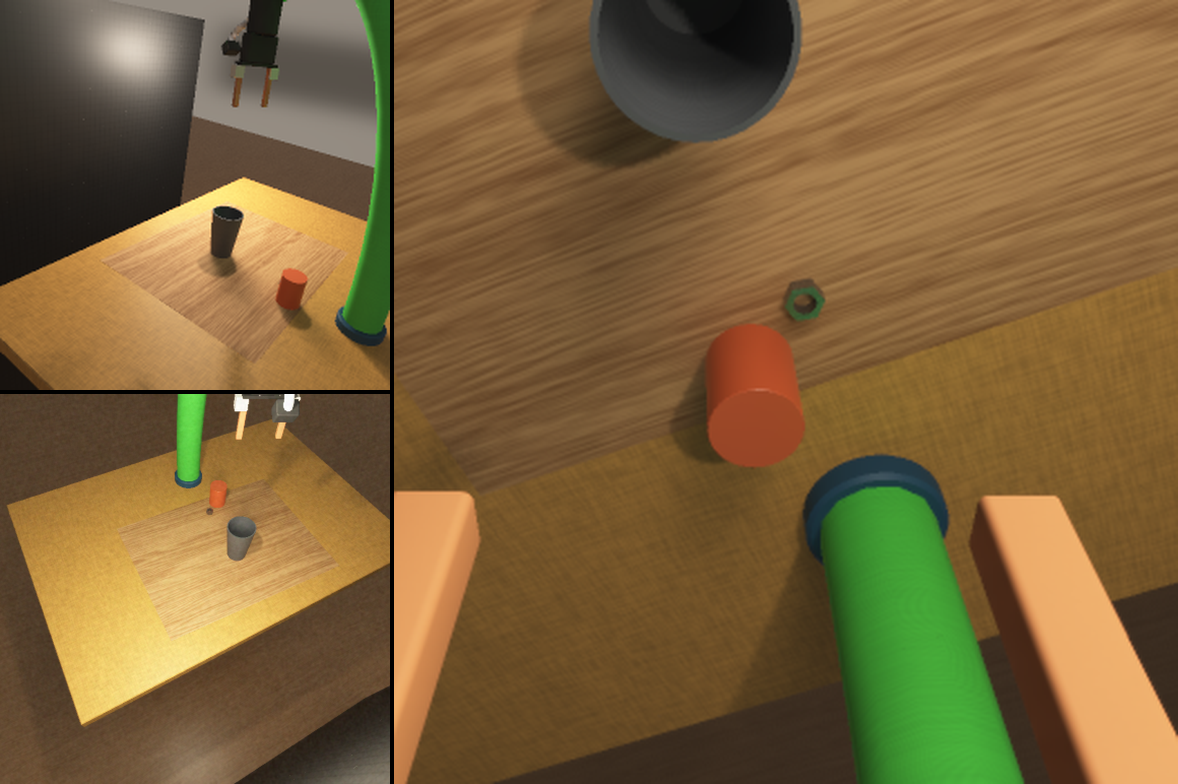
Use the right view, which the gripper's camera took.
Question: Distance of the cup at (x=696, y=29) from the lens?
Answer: It's 42.1 cm away.

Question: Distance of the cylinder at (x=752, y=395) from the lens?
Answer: It's 46.5 cm away.

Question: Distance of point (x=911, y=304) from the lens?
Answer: It's 51.9 cm away.

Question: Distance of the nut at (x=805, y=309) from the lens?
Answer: It's 50.9 cm away.

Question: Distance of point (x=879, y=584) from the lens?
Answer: It's 50.0 cm away.

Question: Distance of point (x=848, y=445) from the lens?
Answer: It's 57.2 cm away.

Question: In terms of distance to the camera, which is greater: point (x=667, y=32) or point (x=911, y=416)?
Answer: Point (x=911, y=416) sits farther back.

